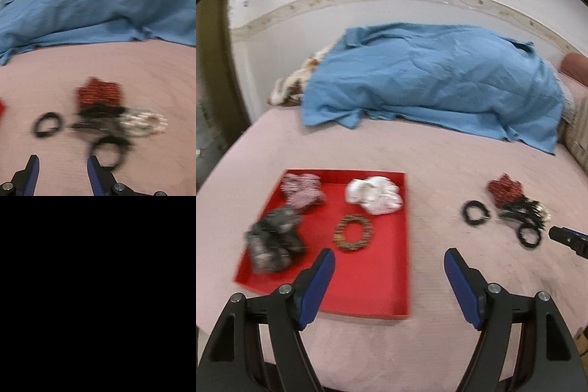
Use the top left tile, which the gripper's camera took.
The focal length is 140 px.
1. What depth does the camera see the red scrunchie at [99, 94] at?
roughly 23.5 centimetres
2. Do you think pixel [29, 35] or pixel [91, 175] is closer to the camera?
pixel [91, 175]
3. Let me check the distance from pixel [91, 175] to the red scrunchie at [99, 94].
roughly 15.1 centimetres
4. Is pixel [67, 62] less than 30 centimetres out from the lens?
no
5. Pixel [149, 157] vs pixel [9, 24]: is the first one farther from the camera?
no
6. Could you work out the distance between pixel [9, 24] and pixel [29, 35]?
roughly 11.3 centimetres
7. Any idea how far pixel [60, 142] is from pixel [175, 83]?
roughly 26.5 centimetres
